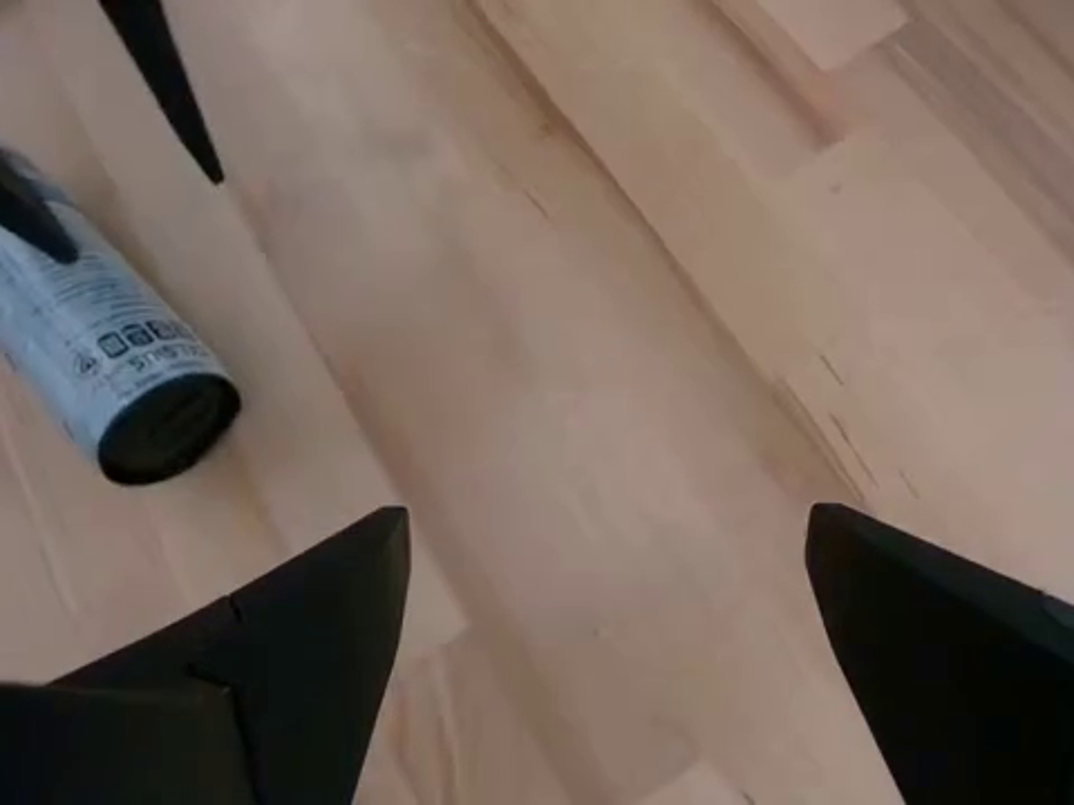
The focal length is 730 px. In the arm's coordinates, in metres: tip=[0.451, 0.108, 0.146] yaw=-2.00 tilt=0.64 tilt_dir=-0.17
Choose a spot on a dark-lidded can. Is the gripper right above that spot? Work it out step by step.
Dark-lidded can: at (135, 387)
Going straight down, the gripper lands at: (661, 567)
Error right in the picture ≈ -0.171 m
Error up in the picture ≈ 0.058 m
Picture right, in the arm's axes = (cos(yaw), sin(yaw)) = (cos(-2.00), sin(-2.00)) = (-0.416, -0.909)
Picture up, in the arm's axes = (-sin(yaw), cos(yaw)) = (0.909, -0.416)
Move = error right * picture right + error up * picture up = -0.171 * (-0.416, -0.909) + 0.058 * (0.909, -0.416) = (0.124, 0.131) m
New position = tip + move = (0.451, 0.108) + (0.124, 0.131) = (0.575, 0.239) m
Distance to move = sqrt(0.124^2 + 0.131^2) = 0.180 m
Lined up (within 0.02 m)? 0.180 >= 0.02, so no
